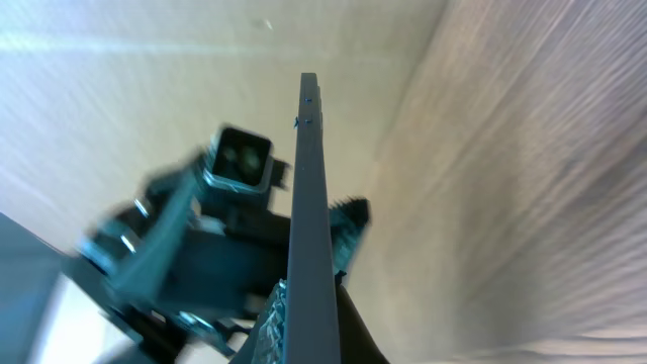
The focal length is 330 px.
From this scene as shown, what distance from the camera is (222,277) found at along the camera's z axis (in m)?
0.19

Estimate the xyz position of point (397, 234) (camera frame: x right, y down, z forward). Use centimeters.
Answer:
(14.0, 9.7, 59.4)

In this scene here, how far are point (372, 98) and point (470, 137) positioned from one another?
7.76 inches

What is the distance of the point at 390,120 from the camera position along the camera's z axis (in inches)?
23.13

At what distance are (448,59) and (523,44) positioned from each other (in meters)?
0.12

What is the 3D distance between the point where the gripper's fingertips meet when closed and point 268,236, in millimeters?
127

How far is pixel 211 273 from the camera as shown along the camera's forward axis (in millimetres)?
190

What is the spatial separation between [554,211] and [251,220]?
255 millimetres

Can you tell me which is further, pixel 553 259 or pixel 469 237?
pixel 469 237

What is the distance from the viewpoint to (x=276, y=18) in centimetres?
40.1

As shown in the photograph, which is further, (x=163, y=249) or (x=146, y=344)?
(x=146, y=344)

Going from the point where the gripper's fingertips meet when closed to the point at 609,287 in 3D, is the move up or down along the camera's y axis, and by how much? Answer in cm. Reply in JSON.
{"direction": "down", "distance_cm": 4.4}

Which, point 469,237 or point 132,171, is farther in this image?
point 132,171

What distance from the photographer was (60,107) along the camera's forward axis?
1.528ft

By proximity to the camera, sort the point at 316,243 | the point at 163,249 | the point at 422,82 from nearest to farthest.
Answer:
the point at 316,243, the point at 163,249, the point at 422,82

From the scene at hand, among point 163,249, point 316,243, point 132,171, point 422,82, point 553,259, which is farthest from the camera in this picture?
point 132,171

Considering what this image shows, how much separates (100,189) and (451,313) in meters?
0.66

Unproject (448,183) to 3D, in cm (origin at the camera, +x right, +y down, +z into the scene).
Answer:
(16.9, 0.4, 43.3)

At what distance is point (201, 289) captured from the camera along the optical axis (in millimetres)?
180

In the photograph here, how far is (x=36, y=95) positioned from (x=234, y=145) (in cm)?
39.3

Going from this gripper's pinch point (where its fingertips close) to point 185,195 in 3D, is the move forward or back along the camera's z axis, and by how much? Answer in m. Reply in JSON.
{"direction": "forward", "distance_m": 0.050}

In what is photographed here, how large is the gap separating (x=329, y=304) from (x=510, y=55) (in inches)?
13.58

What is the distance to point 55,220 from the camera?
0.71 m

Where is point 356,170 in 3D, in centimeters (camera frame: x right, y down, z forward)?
(7.7, -2.2, 70.6)

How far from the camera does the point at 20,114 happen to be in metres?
0.47

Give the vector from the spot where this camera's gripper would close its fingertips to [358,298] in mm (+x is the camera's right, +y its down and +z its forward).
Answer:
(98, 271, 753)

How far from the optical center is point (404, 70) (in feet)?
1.62
